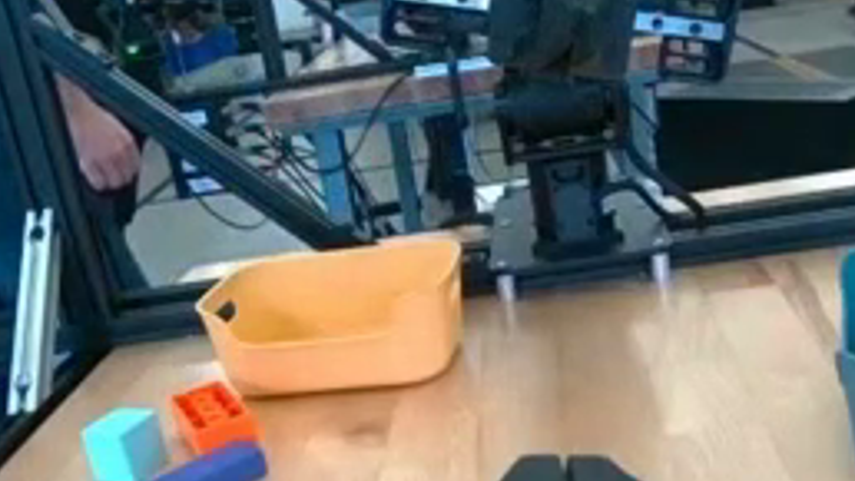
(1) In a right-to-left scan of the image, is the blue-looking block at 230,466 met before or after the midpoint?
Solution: after
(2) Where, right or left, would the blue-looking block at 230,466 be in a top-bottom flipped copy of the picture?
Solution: left
